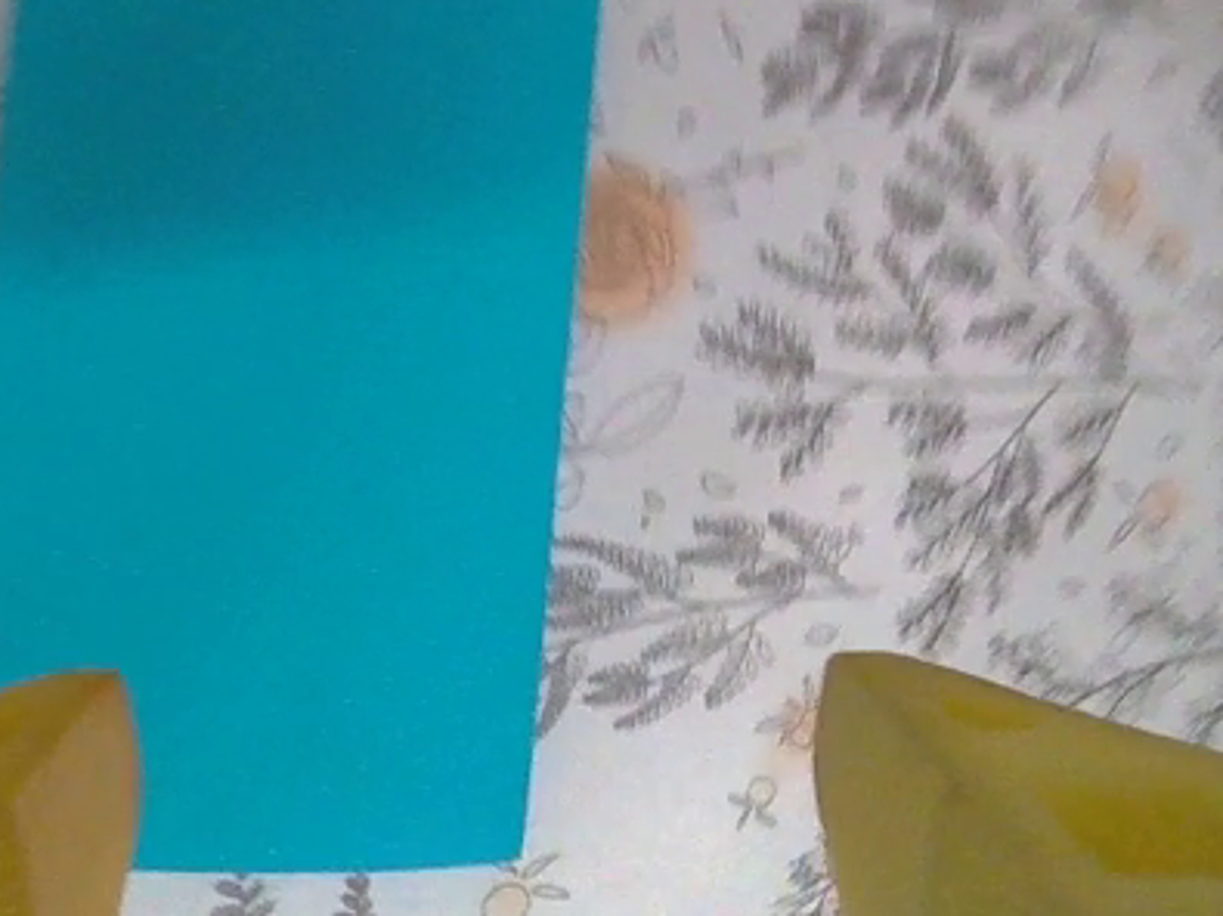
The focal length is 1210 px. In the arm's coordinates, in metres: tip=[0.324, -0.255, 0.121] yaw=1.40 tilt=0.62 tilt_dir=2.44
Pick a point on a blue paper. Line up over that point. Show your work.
Blue paper: at (261, 462)
Where the gripper would land: (247, 541)
Offset right in the picture ≈ 0.002 m
Offset up in the picture ≈ 0.013 m
Picture right, in the arm's axes = (cos(yaw), sin(yaw)) = (cos(1.40), sin(1.40)) = (0.170, 0.985)
Picture up, in the arm's axes = (-sin(yaw), cos(yaw)) = (-0.985, 0.170)
Move = offset right · picture right + offset up · picture up = 0.002 · (0.170, 0.985) + 0.013 · (-0.985, 0.170) = (-0.012, 0.004) m
New position = tip + move = (0.324, -0.255) + (-0.012, 0.004) = (0.312, -0.251) m
Distance to move = √((-0.012)² + 0.004²) = 0.013 m
Lined up before moving (within 0.02 m)? 0.013 < 0.02, so yes
